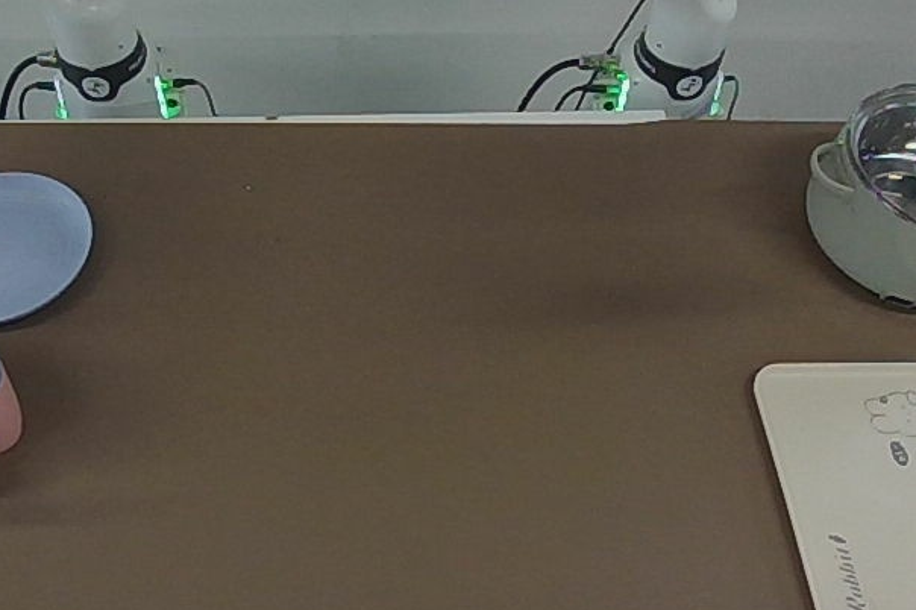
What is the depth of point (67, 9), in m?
1.185
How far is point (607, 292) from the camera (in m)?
1.095
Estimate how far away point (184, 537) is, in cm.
91.1
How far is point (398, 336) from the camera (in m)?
1.050
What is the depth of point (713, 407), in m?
1.004
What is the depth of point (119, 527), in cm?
91.6
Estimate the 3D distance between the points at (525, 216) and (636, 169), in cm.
17.2
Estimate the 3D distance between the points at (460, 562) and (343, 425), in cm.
18.9
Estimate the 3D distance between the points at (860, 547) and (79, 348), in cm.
83.7
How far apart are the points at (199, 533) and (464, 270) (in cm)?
42.7
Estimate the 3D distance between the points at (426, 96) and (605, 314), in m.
1.085
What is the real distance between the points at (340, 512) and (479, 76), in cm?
129.8
